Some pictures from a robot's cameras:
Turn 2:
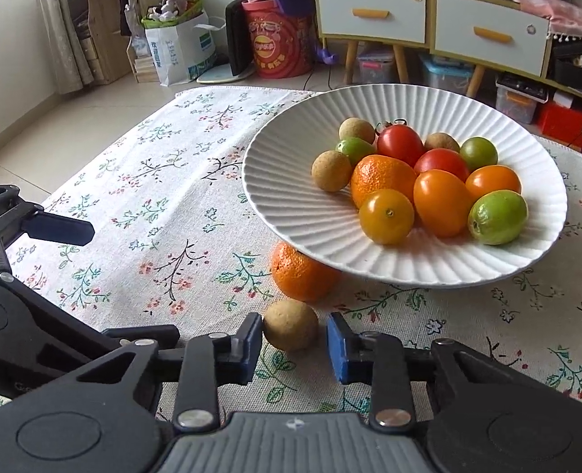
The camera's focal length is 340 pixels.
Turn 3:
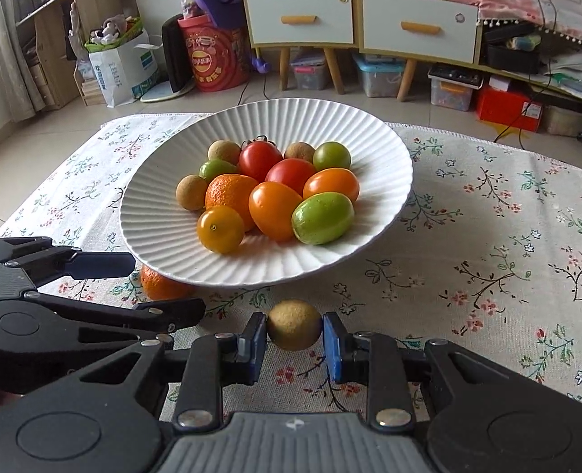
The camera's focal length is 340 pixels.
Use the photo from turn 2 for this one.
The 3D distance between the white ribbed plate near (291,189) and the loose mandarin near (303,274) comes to 6.1 centimeters.
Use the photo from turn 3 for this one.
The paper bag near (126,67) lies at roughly 125.7 centimeters from the camera.
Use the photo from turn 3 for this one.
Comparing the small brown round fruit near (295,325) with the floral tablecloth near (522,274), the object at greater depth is the floral tablecloth.
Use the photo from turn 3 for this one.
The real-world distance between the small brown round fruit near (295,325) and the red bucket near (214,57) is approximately 132.7 centimeters.
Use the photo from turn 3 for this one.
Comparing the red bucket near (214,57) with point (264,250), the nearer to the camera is point (264,250).
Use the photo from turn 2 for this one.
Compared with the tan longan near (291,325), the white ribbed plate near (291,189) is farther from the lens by 7.0 centimeters.
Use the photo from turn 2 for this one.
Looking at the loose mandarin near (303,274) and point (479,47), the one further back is point (479,47).
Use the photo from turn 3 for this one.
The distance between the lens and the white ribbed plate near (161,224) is 22.2 centimeters.
